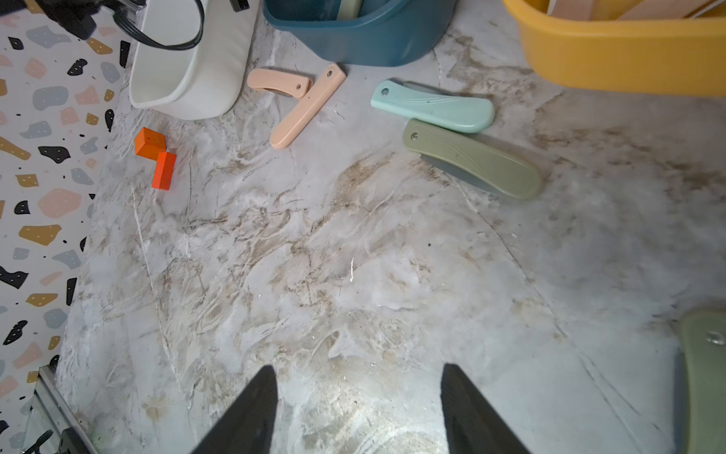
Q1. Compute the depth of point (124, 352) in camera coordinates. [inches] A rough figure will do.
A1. About 16 in.

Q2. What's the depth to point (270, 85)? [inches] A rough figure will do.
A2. The camera is 12 in from point (270, 85).

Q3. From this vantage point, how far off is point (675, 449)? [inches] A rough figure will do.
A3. The depth is 5 in.

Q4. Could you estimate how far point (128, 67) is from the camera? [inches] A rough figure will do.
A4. 24 in.

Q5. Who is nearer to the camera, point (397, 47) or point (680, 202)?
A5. Closer: point (680, 202)

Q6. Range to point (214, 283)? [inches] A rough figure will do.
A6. The camera is 12 in from point (214, 283).

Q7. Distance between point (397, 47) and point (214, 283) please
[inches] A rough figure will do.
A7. Best guess: 11 in.

